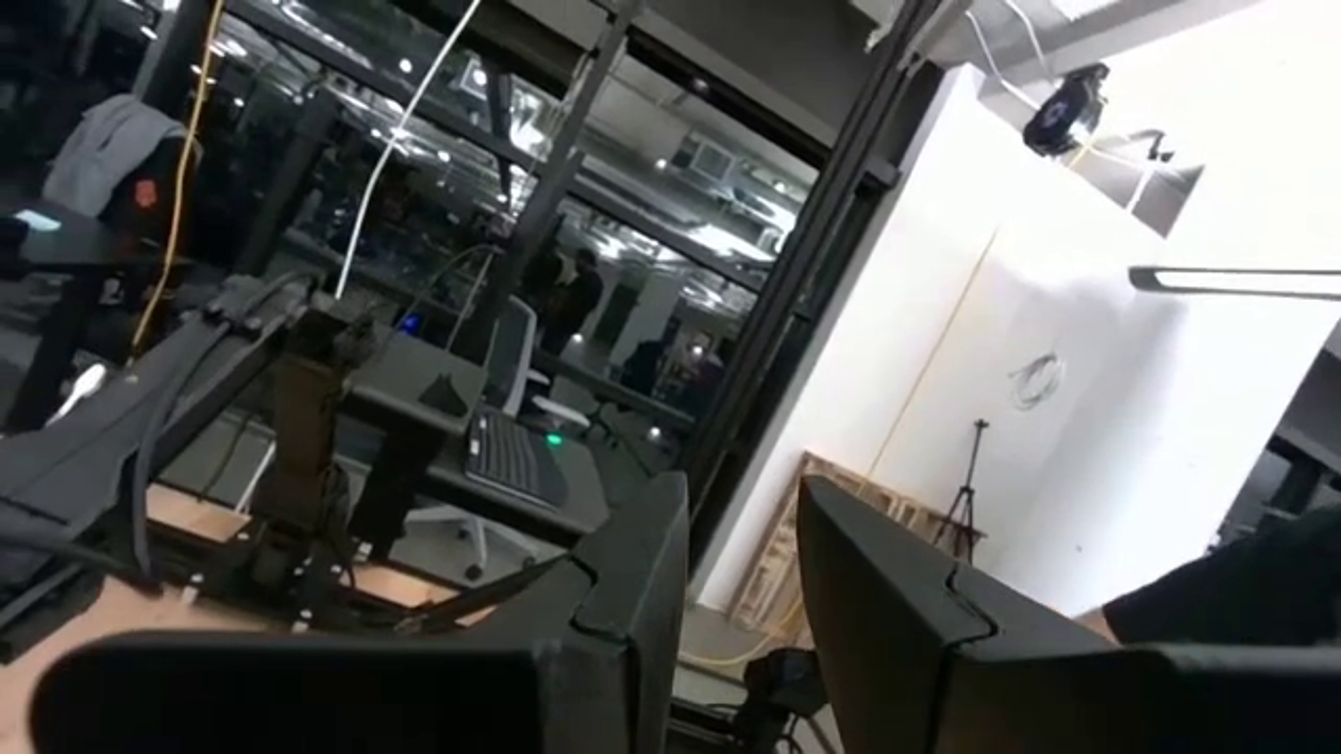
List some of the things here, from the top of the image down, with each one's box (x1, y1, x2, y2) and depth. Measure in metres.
gray jacket: [42, 94, 186, 216]; 2.514 m
linear light fixture: [1129, 266, 1341, 302]; 2.462 m
office chair: [406, 297, 580, 580]; 2.663 m
coiled white cable: [1008, 352, 1067, 411]; 3.214 m
laptop: [465, 406, 568, 509]; 1.319 m
black tripod: [932, 419, 989, 563]; 3.306 m
wooden pallet: [729, 452, 945, 647]; 3.623 m

